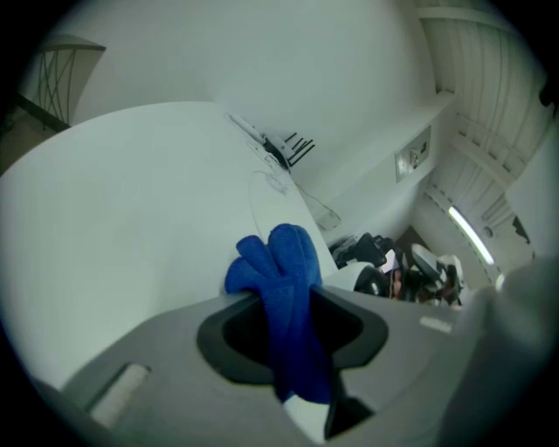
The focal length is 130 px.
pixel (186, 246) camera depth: 101 mm.
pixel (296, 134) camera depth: 795 mm.
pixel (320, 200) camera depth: 1115 mm.
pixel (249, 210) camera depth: 211 mm.
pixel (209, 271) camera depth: 105 mm.
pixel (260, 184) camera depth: 315 mm.
